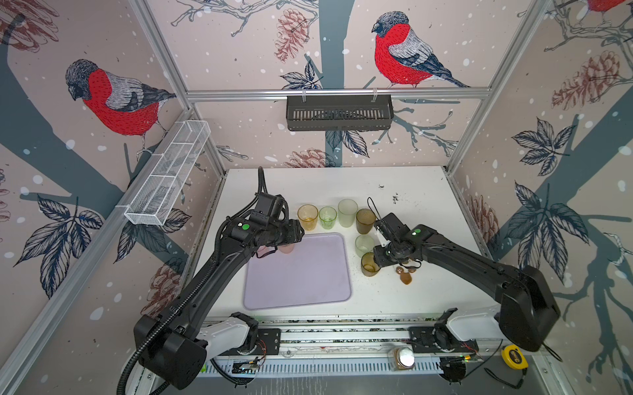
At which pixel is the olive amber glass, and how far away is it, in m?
(369, 267), 0.898 m
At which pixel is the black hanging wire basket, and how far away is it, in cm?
(304, 112), 95.2 cm
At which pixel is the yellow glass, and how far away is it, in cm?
(307, 213), 98.0 cm
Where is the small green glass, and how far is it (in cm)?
(327, 214), 99.7 cm
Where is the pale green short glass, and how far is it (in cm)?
(364, 243), 93.6 cm
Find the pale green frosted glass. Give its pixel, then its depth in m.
(347, 208), 0.949 m
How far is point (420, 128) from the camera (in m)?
1.10
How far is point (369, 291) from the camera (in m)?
0.85
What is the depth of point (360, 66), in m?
0.89
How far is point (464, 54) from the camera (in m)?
0.85
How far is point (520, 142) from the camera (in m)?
0.80
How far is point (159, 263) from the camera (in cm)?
82.2
